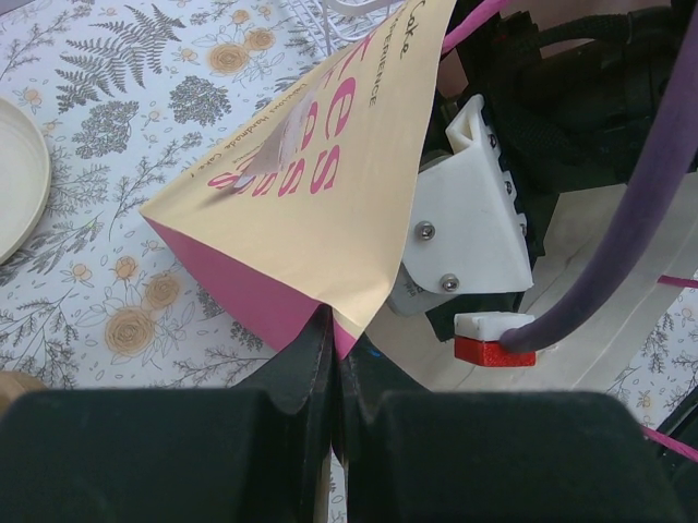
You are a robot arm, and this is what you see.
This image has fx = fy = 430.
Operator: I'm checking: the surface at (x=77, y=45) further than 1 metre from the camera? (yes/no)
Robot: No
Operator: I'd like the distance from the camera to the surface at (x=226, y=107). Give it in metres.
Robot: 0.422 metres
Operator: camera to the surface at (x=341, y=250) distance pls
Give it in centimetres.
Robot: 13.0 centimetres
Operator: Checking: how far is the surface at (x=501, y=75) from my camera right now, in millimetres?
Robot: 159 millimetres
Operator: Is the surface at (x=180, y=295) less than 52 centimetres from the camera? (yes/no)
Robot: Yes
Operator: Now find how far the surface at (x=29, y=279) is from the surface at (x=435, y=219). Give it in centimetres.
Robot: 37.3 centimetres
